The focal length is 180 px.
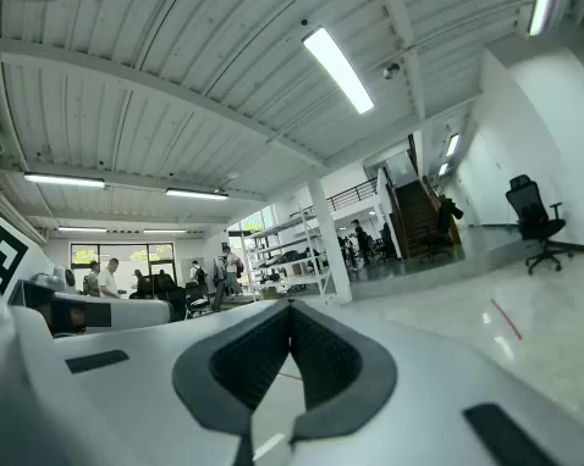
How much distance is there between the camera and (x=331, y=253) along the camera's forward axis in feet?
11.741

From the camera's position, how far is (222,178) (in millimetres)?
3217

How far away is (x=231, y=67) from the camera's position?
1.311 m

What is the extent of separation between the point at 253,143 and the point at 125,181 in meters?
2.194

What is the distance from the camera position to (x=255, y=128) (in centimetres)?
208.4

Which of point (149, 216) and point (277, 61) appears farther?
point (149, 216)

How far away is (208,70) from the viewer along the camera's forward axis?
1.268 metres

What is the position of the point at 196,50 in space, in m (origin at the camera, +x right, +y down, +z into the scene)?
(-0.844, -1.565, 1.039)

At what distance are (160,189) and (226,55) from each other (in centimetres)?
244.1

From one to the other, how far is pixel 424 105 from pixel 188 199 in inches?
195.60

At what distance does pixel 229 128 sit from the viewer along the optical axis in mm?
2134

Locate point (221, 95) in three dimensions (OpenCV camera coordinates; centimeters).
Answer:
(-77.0, -147.9, 160.7)

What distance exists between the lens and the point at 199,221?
496.3 centimetres

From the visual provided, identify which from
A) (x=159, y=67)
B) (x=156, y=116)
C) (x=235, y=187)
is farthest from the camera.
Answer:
(x=235, y=187)

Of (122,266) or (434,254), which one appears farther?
(122,266)

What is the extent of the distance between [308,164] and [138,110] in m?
3.019

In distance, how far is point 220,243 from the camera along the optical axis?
620.9 centimetres

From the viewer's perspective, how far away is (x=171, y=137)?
1969 millimetres

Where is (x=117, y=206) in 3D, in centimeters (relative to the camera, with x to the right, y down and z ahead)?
(-390.9, -49.0, 318.8)

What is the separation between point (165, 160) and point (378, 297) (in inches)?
165.47

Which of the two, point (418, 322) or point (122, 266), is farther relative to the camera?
point (122, 266)

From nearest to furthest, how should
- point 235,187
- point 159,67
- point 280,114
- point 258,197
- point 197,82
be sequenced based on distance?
1. point 159,67
2. point 197,82
3. point 280,114
4. point 235,187
5. point 258,197

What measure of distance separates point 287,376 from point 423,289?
241.0cm
